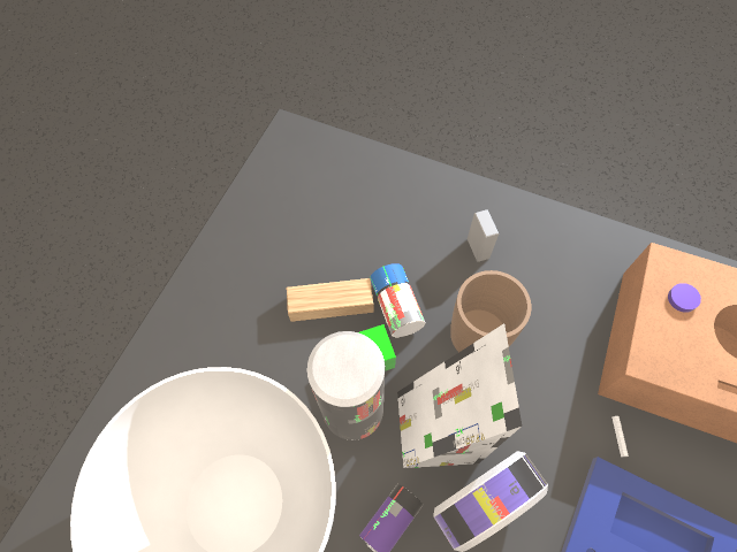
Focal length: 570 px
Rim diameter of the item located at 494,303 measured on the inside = 0.054 metres
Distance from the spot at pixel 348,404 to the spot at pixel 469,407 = 0.086 metres
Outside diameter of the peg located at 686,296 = 0.024 metres
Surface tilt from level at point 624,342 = 90°
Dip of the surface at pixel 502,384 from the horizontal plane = 68°
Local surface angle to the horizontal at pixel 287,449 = 50°
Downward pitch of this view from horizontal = 64°
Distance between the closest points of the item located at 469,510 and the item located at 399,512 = 0.013 metres
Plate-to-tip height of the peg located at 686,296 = 0.006 metres
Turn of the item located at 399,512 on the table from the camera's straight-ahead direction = 41°
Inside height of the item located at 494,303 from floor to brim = 0.072 metres
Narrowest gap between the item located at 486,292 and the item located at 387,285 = 0.023 metres
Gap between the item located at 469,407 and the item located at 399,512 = 0.016 metres
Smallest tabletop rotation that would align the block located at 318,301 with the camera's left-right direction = 7°
